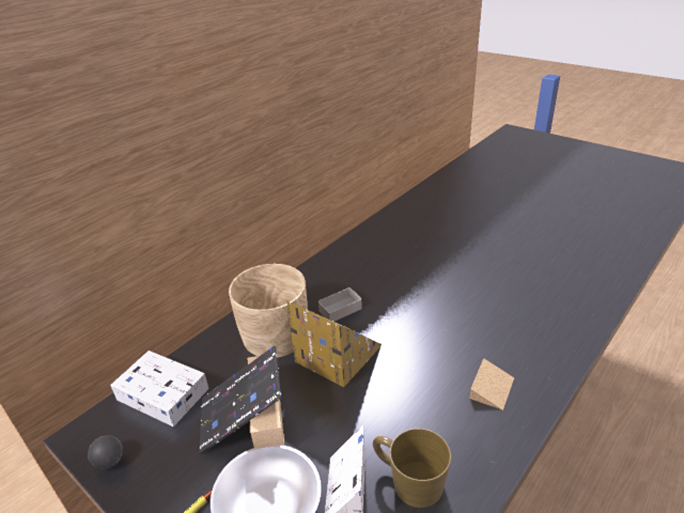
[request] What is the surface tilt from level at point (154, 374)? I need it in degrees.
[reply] 0
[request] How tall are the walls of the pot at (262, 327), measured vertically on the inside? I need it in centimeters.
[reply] 10
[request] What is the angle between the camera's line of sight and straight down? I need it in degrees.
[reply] 55
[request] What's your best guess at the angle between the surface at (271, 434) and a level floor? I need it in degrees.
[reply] 89
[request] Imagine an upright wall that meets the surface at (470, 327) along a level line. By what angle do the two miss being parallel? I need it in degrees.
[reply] 90
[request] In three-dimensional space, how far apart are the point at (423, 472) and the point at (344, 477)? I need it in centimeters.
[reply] 11
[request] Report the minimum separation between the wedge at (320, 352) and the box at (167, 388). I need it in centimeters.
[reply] 14
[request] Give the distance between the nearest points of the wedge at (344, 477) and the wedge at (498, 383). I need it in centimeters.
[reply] 18
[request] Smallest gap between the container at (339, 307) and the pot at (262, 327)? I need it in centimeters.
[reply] 3
